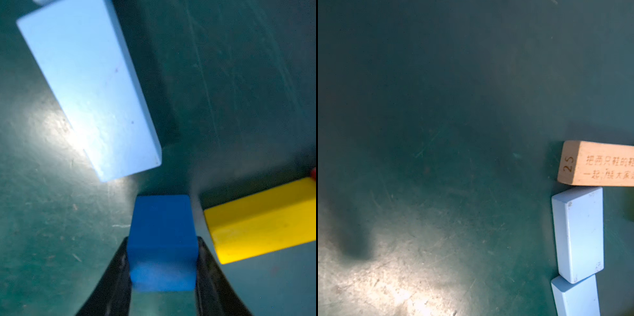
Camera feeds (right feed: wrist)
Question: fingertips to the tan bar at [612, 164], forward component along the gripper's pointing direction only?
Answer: around 2.5 in

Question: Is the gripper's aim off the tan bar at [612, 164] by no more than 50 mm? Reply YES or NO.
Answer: NO

